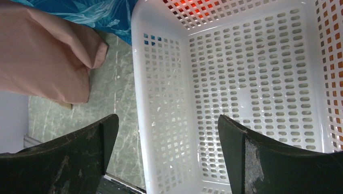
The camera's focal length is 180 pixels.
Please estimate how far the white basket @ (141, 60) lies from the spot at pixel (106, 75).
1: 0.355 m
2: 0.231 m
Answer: 2
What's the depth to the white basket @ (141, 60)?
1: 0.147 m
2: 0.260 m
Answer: 2
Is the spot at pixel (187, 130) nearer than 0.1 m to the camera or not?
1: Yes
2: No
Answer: 2
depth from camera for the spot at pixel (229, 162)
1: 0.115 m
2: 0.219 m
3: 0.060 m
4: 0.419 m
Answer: 1
